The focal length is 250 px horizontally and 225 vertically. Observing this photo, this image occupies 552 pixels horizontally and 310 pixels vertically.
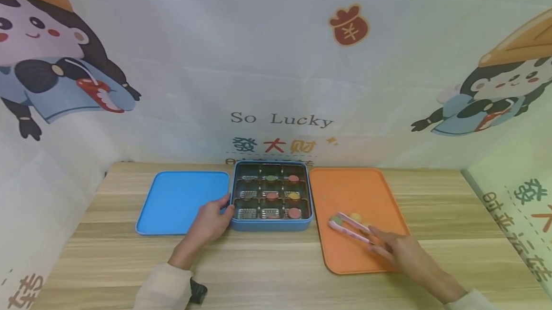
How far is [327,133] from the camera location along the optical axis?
56.1cm

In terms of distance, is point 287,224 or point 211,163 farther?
point 211,163

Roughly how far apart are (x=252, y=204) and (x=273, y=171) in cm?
11.6

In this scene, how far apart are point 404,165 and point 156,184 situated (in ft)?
2.244

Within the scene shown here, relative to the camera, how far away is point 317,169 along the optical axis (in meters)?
0.699

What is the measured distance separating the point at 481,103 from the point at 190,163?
69.5 centimetres

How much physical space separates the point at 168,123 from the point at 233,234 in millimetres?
306

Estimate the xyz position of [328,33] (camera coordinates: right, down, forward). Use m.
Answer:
(0.079, -0.205, 0.369)

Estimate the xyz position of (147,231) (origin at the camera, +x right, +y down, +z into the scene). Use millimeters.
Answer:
(-270, 180, 532)

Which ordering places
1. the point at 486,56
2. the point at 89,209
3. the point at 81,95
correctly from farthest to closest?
the point at 89,209 > the point at 81,95 > the point at 486,56

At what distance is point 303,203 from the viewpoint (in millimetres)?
584

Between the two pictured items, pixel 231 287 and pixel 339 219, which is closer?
pixel 231 287

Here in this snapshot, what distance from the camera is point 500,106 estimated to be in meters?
0.513

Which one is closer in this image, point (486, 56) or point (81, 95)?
point (486, 56)

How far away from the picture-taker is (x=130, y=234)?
53.0 cm

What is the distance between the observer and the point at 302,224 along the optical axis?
543 mm

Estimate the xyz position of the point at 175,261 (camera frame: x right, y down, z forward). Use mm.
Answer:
(-163, 193, 408)

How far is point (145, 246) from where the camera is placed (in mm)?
512

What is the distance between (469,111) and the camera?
517 mm

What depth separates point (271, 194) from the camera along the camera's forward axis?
613 millimetres

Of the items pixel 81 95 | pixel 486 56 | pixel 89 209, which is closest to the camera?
pixel 486 56

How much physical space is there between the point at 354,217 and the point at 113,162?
0.632m

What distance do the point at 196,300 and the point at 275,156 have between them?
37.8 centimetres
